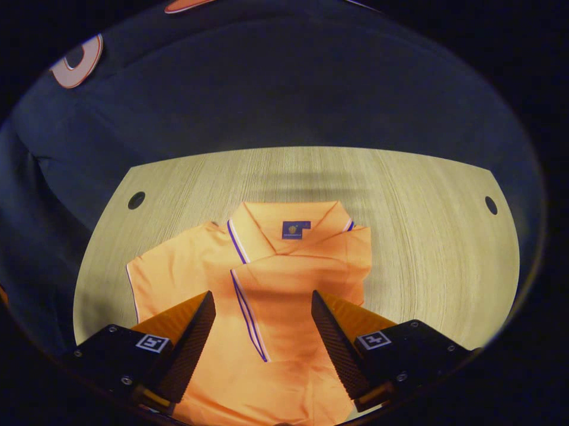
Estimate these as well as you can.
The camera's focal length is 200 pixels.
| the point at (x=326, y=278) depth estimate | 227 mm |
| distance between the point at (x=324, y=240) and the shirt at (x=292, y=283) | 80 mm |
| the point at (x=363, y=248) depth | 250 mm |
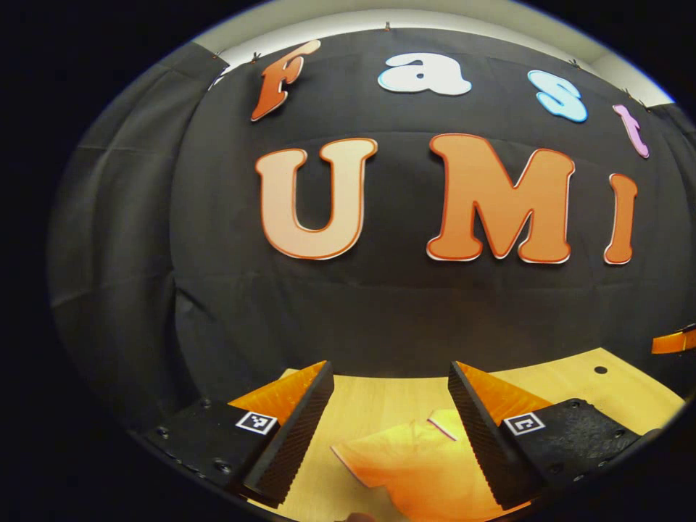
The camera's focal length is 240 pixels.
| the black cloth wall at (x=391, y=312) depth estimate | 539 mm |
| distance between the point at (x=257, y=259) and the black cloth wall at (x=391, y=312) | 404 mm |
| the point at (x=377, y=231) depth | 507 mm |
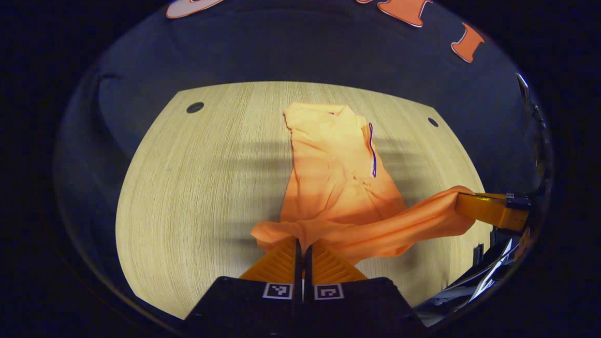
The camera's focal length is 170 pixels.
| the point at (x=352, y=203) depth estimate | 249 mm |
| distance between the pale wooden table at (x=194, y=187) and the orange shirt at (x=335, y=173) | 249 mm |
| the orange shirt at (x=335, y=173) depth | 277 mm |
